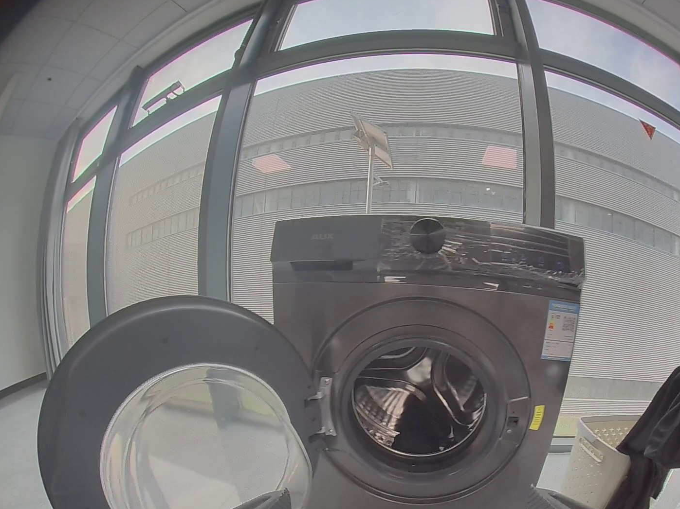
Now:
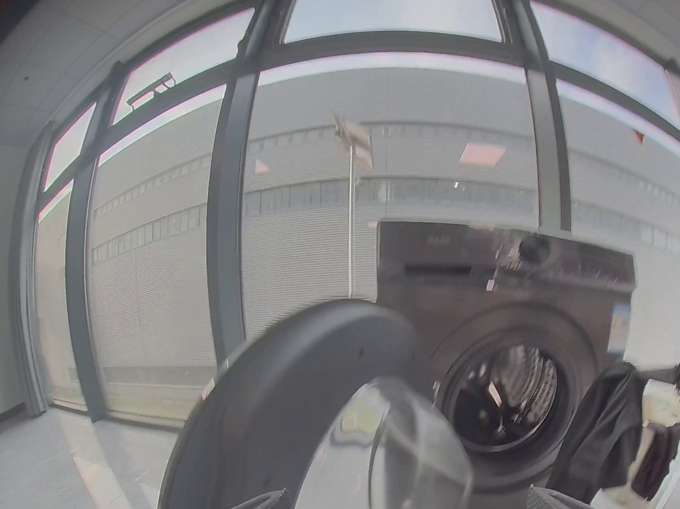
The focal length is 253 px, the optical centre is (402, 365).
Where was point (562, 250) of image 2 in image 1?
[465, 239]
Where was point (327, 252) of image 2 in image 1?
hidden
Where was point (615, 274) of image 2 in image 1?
[547, 267]
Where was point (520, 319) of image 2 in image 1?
[418, 315]
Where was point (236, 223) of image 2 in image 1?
[228, 223]
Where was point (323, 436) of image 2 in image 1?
[131, 395]
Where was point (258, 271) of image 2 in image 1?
[246, 267]
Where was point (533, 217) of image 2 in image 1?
[519, 216]
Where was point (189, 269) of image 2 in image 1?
[187, 263]
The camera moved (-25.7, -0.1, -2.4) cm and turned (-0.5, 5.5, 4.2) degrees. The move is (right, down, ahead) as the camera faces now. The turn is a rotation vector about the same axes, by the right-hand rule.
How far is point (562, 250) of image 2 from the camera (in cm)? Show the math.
In image 1: (465, 239)
Lens distortion: too large to triangulate
Depth by eye ~ 42.3 cm
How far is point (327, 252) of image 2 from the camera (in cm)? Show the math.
In image 1: hidden, so can't triangulate
Depth by eye ~ 105.0 cm
